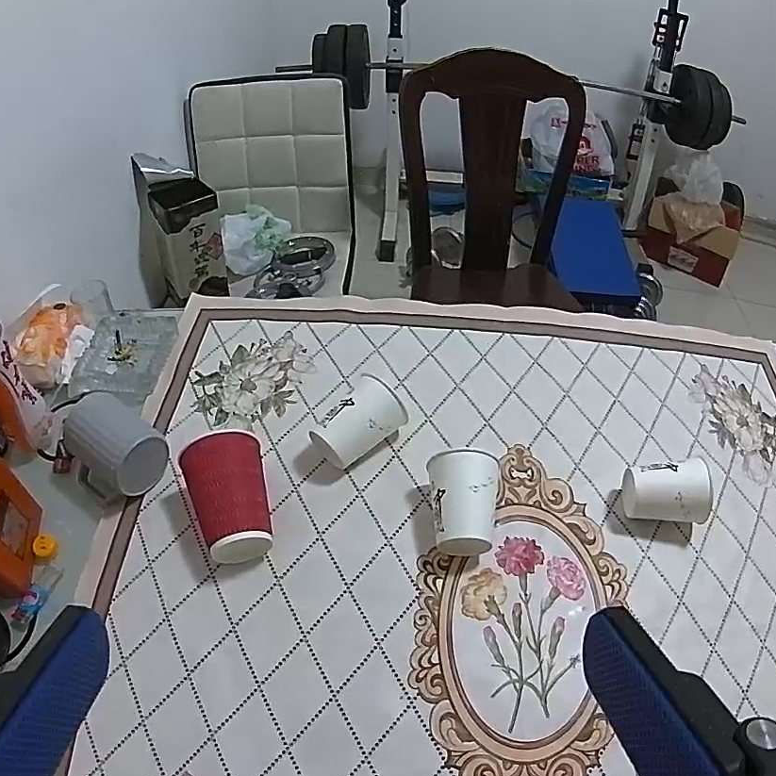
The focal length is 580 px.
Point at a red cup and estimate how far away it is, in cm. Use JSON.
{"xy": [227, 495], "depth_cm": 52.4}
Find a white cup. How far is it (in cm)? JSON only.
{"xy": [359, 422], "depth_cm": 58.3}
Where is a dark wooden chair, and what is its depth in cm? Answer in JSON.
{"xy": [490, 179], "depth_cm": 117.8}
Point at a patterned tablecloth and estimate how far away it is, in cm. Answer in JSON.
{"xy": [339, 723], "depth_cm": 45.3}
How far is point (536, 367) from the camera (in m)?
0.691
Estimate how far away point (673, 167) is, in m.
1.772
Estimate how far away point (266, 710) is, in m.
0.463
